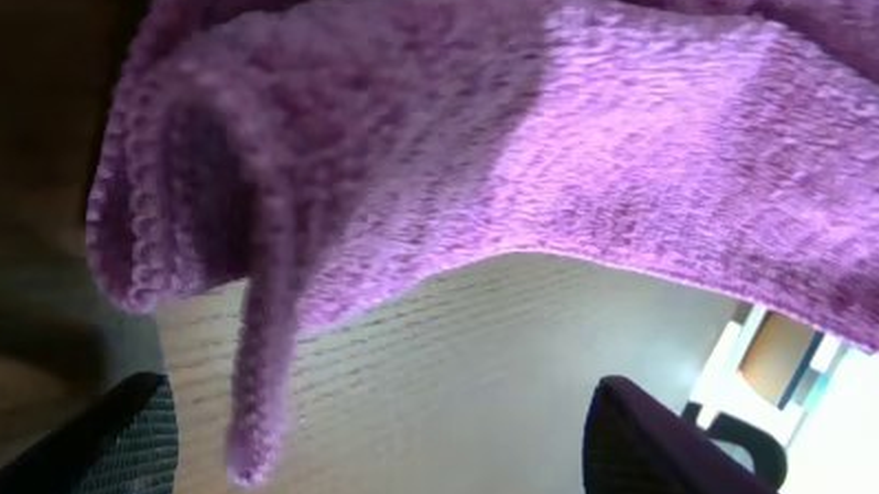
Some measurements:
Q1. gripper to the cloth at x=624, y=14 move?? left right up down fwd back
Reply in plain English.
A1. Move 0.04m to the right, 0.05m up and 0.03m forward.

